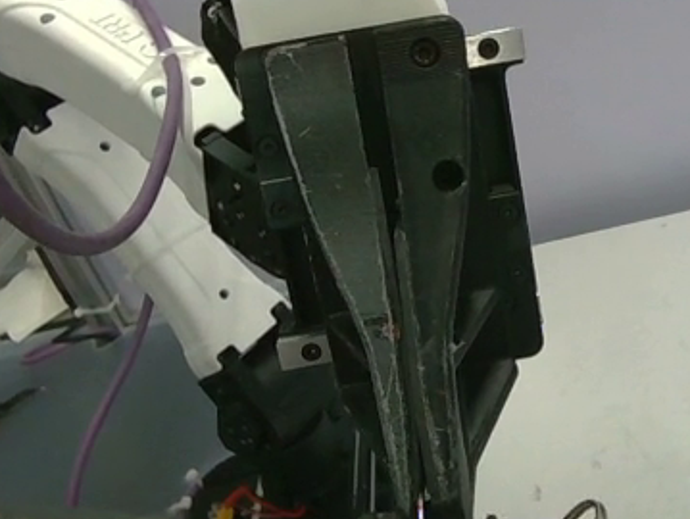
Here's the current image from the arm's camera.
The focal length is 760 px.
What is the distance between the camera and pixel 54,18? 15.8 inches
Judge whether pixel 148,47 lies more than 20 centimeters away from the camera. yes
